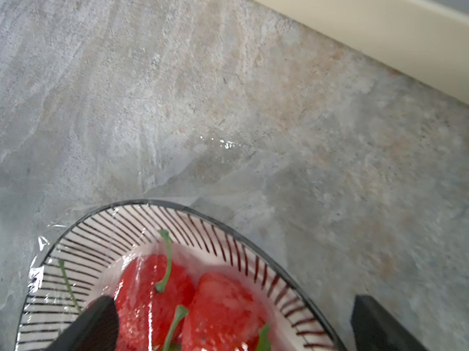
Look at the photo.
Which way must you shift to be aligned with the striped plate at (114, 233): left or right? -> left
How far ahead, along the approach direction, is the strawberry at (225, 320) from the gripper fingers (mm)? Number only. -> 13
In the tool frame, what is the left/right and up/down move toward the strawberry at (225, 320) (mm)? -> 7 to the left, then 24 down
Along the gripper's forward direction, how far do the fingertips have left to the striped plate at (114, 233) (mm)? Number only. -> 56
